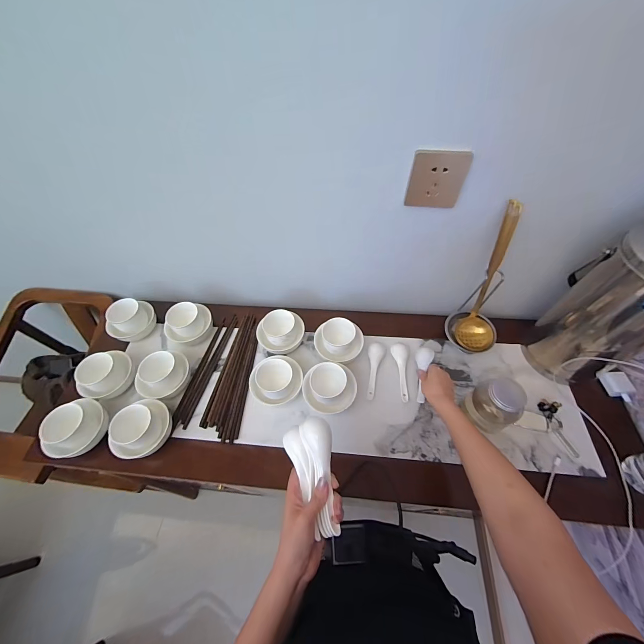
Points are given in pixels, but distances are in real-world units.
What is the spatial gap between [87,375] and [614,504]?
0.997 metres

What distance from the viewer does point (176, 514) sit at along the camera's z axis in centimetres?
170.2

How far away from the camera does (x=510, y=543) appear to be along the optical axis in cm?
31.0

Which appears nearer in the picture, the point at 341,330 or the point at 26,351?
the point at 341,330

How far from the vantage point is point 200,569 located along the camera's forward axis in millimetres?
1695

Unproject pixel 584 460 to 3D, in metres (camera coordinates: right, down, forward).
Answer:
(0.481, 0.253, 0.524)

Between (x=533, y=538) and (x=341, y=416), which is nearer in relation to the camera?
(x=533, y=538)

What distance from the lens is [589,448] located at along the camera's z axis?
53.4 centimetres

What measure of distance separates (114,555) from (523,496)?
7.751ft

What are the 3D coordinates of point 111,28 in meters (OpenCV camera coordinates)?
(-0.431, -0.602, 0.586)

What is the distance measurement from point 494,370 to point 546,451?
16.9 centimetres

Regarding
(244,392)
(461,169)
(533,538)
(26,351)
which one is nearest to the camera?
(533,538)

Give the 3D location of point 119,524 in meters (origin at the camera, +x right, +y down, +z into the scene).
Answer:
(-1.298, 1.301, 1.834)

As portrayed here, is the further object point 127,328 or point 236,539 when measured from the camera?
point 236,539

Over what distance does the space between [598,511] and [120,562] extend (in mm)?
2374

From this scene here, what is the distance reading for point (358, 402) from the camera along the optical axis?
60.1 cm

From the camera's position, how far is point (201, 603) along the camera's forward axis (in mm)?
1641

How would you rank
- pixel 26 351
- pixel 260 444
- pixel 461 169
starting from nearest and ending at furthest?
pixel 461 169 → pixel 260 444 → pixel 26 351

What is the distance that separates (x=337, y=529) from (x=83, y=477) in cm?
107.8

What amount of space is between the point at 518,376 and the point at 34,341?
1341 mm

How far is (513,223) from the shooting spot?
1.622 ft

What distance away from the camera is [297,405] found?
60.8 cm

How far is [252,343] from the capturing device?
69.5cm
